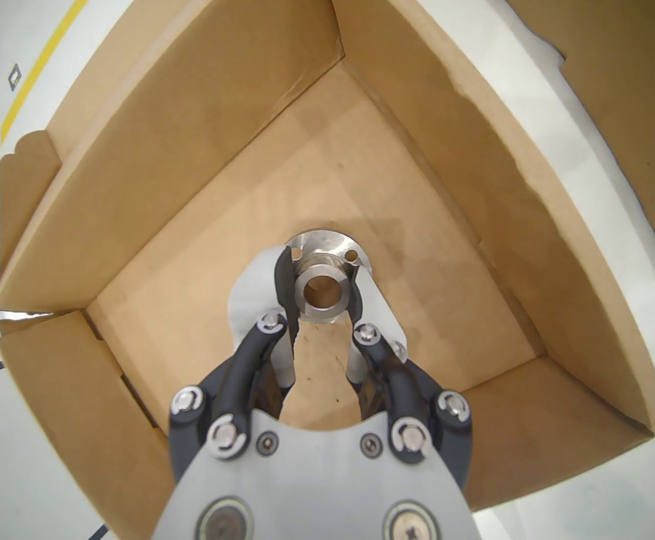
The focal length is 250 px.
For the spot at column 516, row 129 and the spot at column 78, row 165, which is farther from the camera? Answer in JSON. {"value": "spot at column 78, row 165"}
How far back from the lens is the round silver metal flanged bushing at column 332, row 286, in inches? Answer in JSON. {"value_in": 5.3}
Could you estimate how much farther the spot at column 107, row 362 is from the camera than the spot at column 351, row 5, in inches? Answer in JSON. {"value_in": 4.7}
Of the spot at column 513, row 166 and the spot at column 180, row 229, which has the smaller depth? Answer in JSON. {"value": "spot at column 513, row 166"}
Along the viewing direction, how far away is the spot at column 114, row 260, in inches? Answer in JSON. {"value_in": 7.3}
